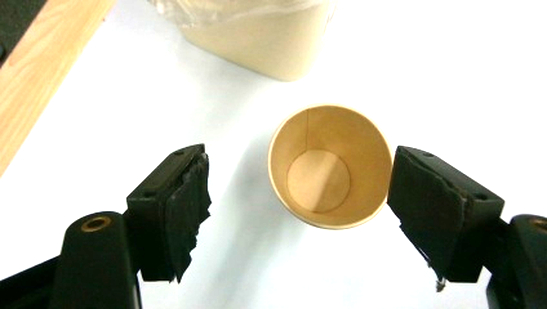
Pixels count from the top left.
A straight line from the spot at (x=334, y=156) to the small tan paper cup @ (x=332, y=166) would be 9 millimeters long.
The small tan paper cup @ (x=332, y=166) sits 241 millimeters from the camera.
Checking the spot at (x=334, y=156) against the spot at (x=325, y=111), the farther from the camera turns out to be the spot at (x=334, y=156).
